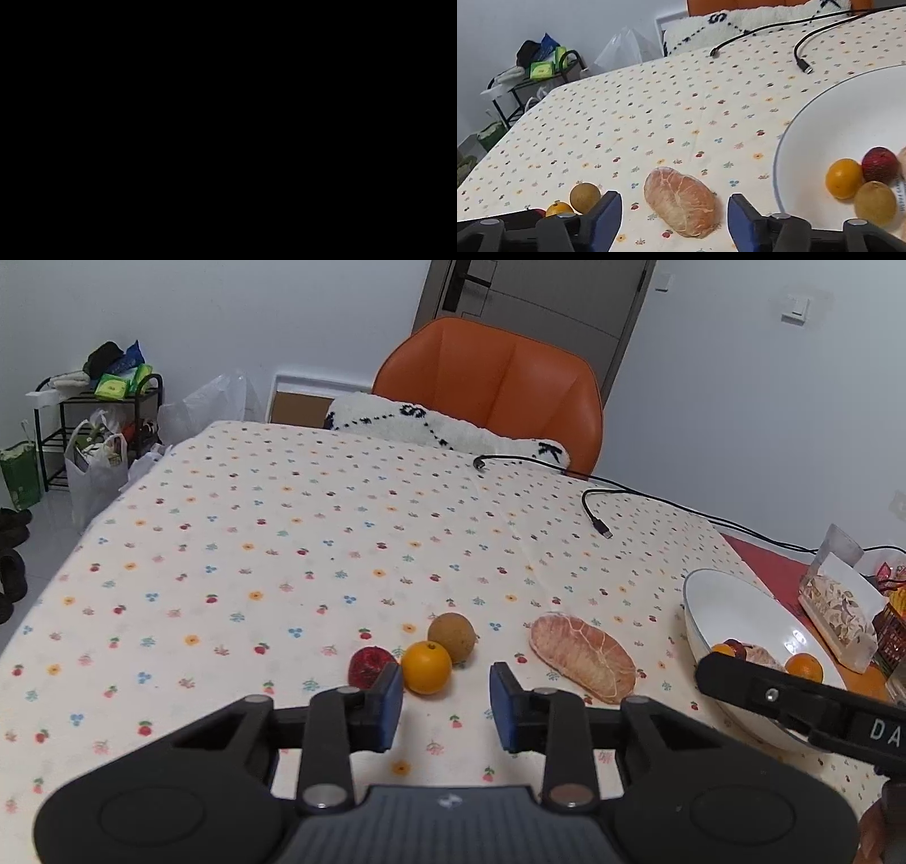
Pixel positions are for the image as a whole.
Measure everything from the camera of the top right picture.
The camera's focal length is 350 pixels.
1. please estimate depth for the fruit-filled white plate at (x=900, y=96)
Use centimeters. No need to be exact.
23
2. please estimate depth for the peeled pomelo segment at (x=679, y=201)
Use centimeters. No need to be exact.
24
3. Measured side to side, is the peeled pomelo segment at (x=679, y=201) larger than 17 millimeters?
Yes
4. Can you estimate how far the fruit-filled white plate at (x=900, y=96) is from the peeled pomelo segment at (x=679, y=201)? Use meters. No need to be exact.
0.19
